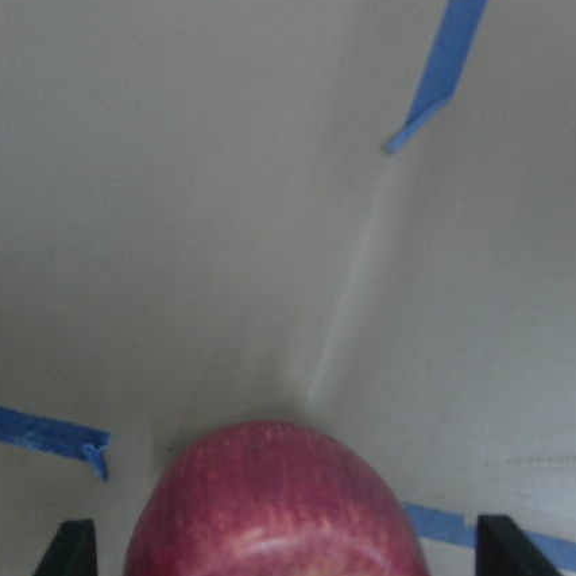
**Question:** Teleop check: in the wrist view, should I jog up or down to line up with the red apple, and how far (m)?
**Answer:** 0.015 m up.

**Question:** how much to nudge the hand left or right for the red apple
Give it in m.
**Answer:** 0.004 m left.

